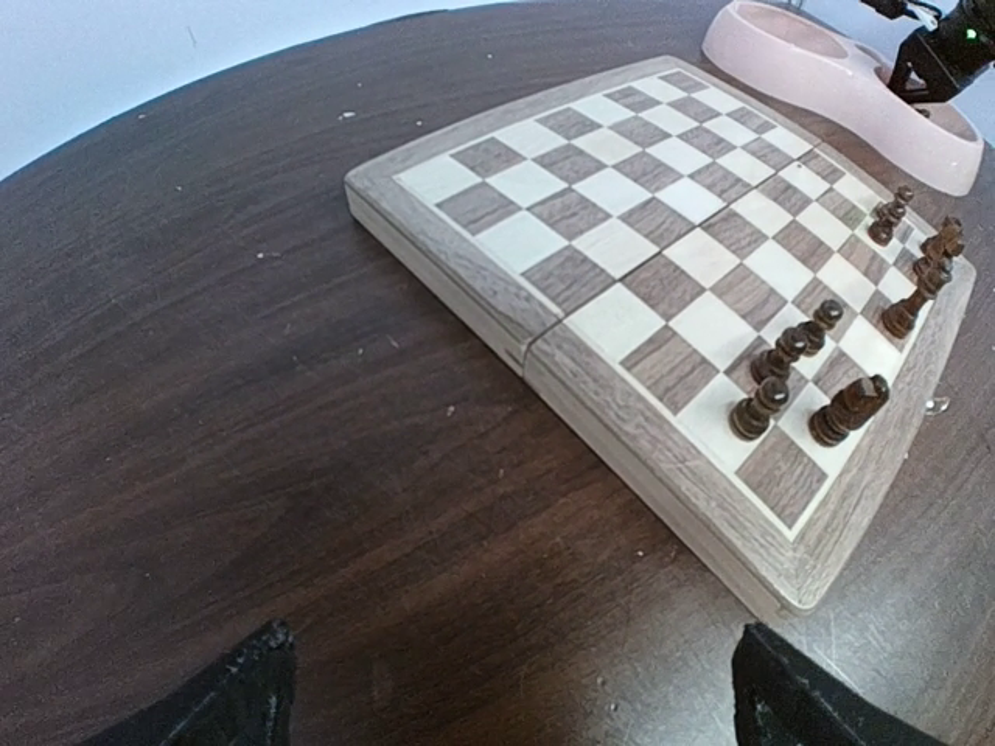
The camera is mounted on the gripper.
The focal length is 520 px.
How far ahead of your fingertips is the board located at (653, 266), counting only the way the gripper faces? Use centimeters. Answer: About 16.2 cm.
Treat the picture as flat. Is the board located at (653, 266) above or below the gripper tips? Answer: In the picture, the board located at (653, 266) is above the gripper tips.
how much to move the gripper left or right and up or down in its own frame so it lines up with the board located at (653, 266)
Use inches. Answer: Move the gripper 2.4 in to the right and 1.8 in up.
